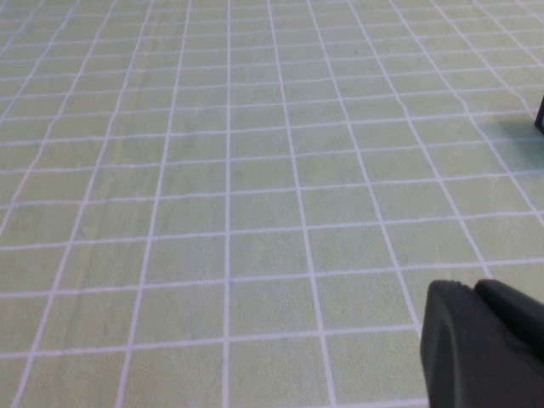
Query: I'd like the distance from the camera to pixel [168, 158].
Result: around 15.9 in
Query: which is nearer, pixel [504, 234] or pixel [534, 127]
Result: pixel [504, 234]
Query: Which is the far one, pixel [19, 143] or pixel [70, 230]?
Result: pixel [19, 143]
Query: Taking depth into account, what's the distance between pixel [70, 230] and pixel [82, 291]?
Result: around 2.3 in
